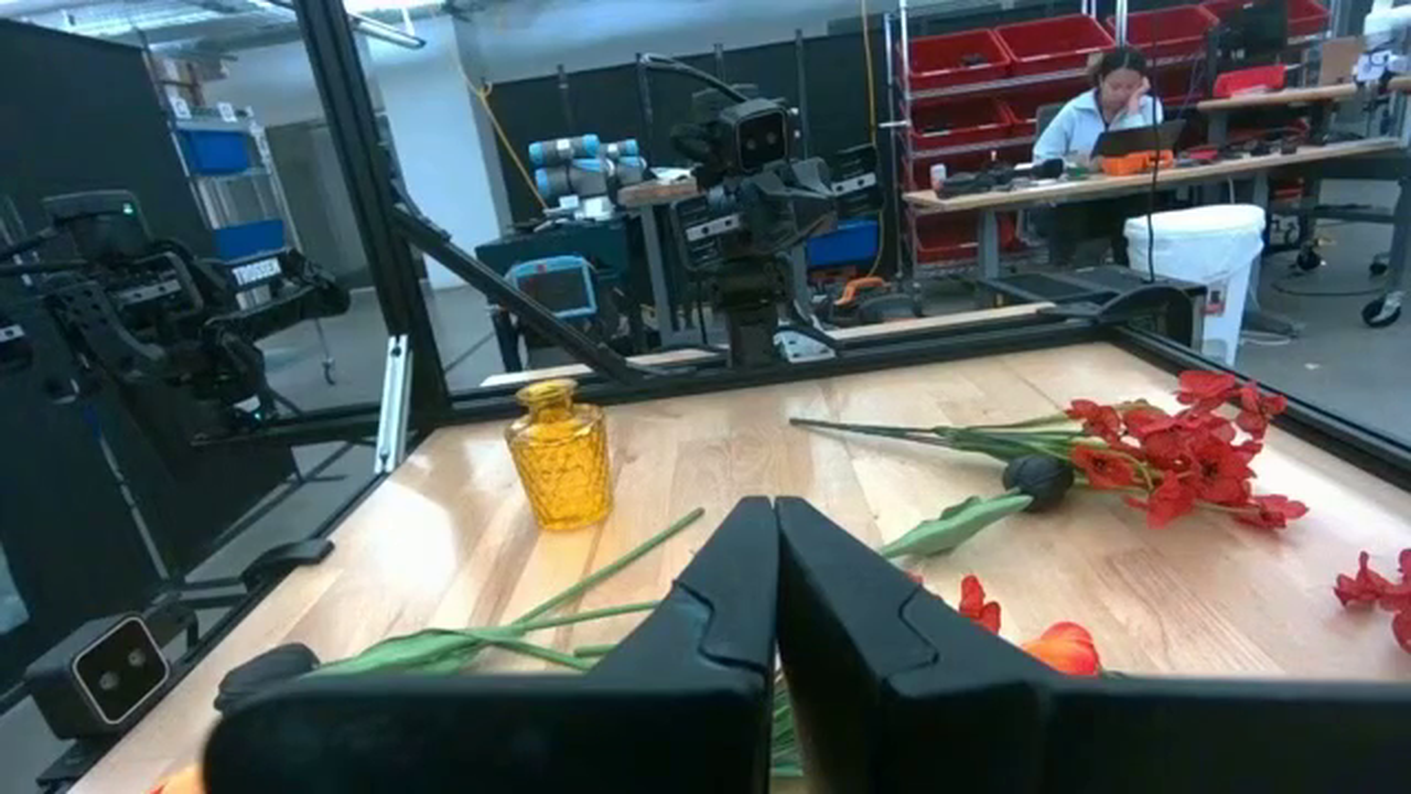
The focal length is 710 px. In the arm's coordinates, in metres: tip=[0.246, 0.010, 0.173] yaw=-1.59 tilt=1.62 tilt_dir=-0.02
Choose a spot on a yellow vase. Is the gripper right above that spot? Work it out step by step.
Yellow vase: at (556, 437)
Spot straight below the gripper: below the image
Gap right in the image ≈ -0.139 m
Gap up in the image ≈ 0.363 m
Image right, in the arm's axes = (cos(yaw), sin(yaw)) = (cos(-1.59), sin(-1.59)) = (-0.019, -1.000)
Image up, in the arm's axes = (-sin(yaw), cos(yaw)) = (1.000, -0.019)
Move = gap right × image right + gap up × image up = -0.139 × (-0.019, -1.000) + 0.363 × (1.000, -0.019) = (0.366, 0.132) m
Goal = tip + move = (0.246, 0.010) + (0.366, 0.132) = (0.612, 0.142) m
Length of the move = √(0.366² + 0.132²) = 0.389 m
Lined up (within 0.02 m)? 0.389 ≥ 0.02, so no
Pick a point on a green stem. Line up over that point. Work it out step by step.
Green stem: at (664, 537)
Spot straight below the gripper: below the image
Gap right in the image ≈ -0.074 m
Gap up in the image ≈ 0.336 m
Image right, in the arm's axes = (cos(yaw), sin(yaw)) = (cos(-1.59), sin(-1.59)) = (-0.019, -1.000)
Image up, in the arm's axes = (-sin(yaw), cos(yaw)) = (1.000, -0.019)
Move = gap right × image right + gap up × image up = -0.074 × (-0.019, -1.000) + 0.336 × (1.000, -0.019) = (0.337, 0.068) m
Goal = tip + move = (0.246, 0.010) + (0.337, 0.068) = (0.583, 0.078) m
Length of the move = √(0.337² + 0.068²) = 0.344 m
Lined up already (within 0.02 m)? 0.344 ≥ 0.02, so no
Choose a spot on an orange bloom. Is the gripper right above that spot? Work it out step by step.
Orange bloom: at (1054, 642)
Spot straight below the gripper: below the image
Gap right in the image ≈ 0.106 m
Gap up in the image ≈ 0.152 m
Image right, in the arm's axes = (cos(yaw), sin(yaw)) = (cos(-1.59), sin(-1.59)) = (-0.019, -1.000)
Image up, in the arm's axes = (-sin(yaw), cos(yaw)) = (1.000, -0.019)
Move = gap right × image right + gap up × image up = 0.106 × (-0.019, -1.000) + 0.152 × (1.000, -0.019) = (0.150, -0.109) m
Goal = tip + move = (0.246, 0.010) + (0.150, -0.109) = (0.396, -0.099) m
Length of the move = √(0.150² + (-0.109)²) = 0.185 m
Lined up (within 0.02 m)? 0.185 ≥ 0.02, so no
